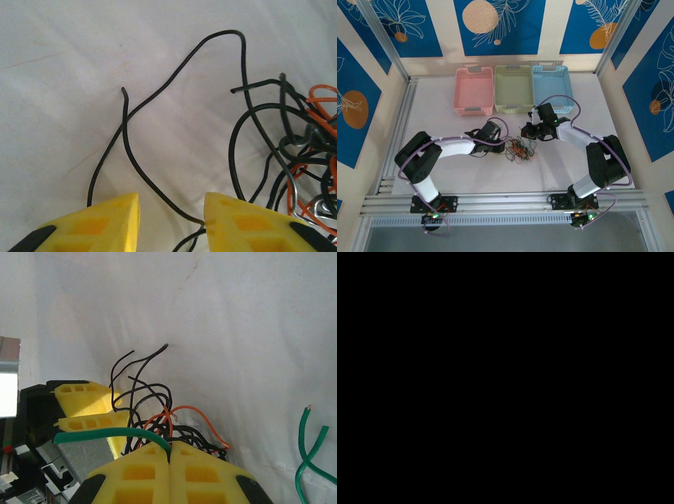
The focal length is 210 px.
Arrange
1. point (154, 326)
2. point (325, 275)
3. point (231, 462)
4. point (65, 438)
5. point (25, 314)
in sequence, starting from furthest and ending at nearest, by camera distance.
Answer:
1. point (25, 314)
2. point (154, 326)
3. point (231, 462)
4. point (325, 275)
5. point (65, 438)

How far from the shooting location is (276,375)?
127 millimetres

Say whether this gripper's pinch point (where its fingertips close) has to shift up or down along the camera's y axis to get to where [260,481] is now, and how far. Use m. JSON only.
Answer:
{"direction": "down", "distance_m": 0.038}

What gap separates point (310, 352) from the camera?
11.4cm

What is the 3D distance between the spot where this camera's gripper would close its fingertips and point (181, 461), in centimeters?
2.2

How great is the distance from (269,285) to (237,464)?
12.2cm

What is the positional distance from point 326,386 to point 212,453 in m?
0.090

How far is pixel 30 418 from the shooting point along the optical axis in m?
0.166

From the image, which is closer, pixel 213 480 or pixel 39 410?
pixel 213 480

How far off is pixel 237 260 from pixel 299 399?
0.312 ft

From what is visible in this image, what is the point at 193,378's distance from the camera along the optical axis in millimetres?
165

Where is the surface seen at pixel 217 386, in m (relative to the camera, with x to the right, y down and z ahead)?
(0.037, 0.007, 0.152)

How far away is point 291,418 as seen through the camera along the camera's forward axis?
124 mm

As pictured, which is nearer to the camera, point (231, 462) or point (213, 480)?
point (213, 480)

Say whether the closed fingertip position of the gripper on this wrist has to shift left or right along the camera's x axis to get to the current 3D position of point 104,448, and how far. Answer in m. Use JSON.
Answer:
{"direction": "left", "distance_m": 0.050}

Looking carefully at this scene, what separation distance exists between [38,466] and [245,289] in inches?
7.56

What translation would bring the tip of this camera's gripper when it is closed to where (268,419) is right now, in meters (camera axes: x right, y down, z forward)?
(0.063, -0.007, 0.039)

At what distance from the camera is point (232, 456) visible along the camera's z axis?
0.498 feet

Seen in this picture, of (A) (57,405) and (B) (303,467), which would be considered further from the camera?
(A) (57,405)

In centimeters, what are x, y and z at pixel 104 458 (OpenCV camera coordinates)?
(-5.0, 6.4, 16.4)

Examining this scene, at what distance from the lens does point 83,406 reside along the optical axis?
204 mm

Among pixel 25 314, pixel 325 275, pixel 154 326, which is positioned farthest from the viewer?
pixel 25 314

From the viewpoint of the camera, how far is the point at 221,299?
14.2cm

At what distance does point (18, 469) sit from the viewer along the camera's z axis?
0.463 ft

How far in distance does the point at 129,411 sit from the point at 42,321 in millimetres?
247

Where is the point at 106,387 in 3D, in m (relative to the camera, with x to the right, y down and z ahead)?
(-0.065, 0.010, 0.218)

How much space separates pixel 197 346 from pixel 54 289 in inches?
9.72
